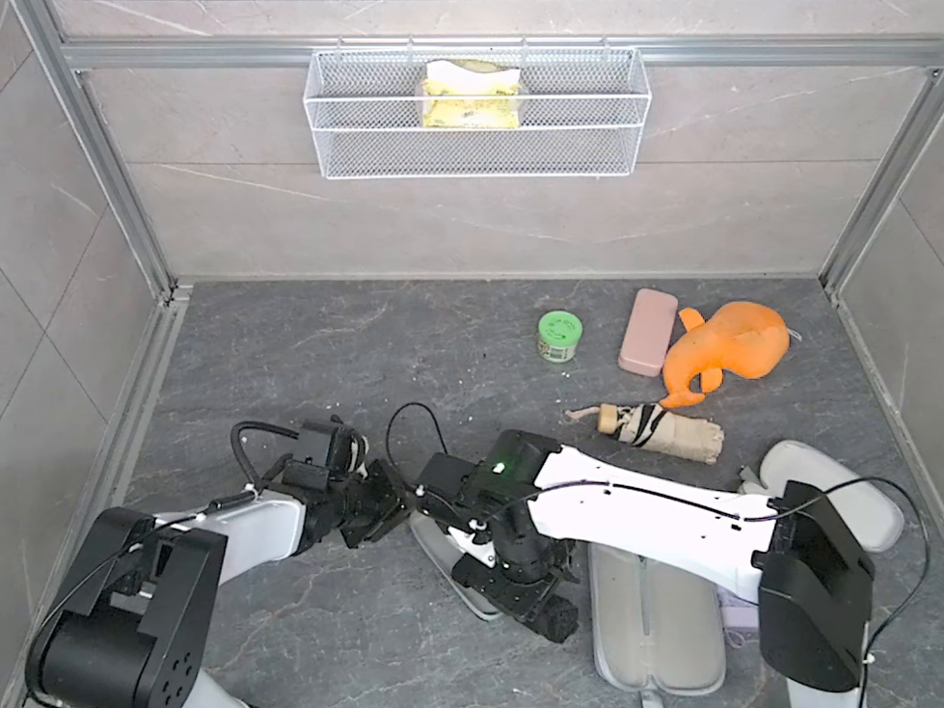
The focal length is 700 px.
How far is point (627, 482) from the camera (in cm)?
54.4
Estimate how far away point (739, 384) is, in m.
1.095
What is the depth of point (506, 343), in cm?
114.7
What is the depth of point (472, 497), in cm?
59.0
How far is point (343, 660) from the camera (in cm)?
83.7
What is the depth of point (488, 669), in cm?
82.8
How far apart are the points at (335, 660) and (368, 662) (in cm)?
4.0
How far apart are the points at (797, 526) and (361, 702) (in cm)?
54.4
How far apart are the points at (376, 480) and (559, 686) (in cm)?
32.0
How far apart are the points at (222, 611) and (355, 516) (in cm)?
23.0
